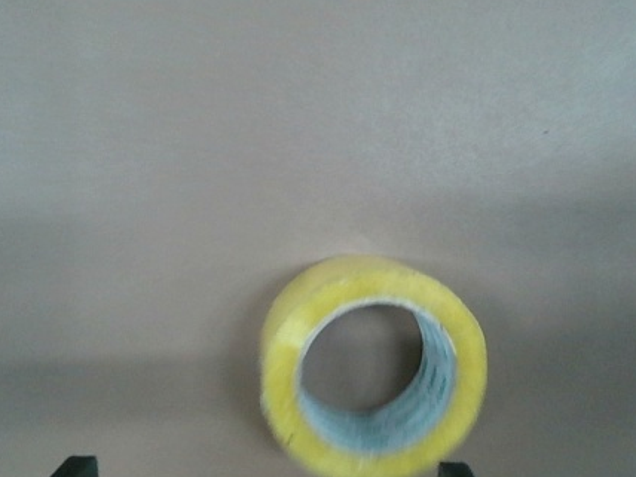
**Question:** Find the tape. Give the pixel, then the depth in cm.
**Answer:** (373, 370), 32 cm

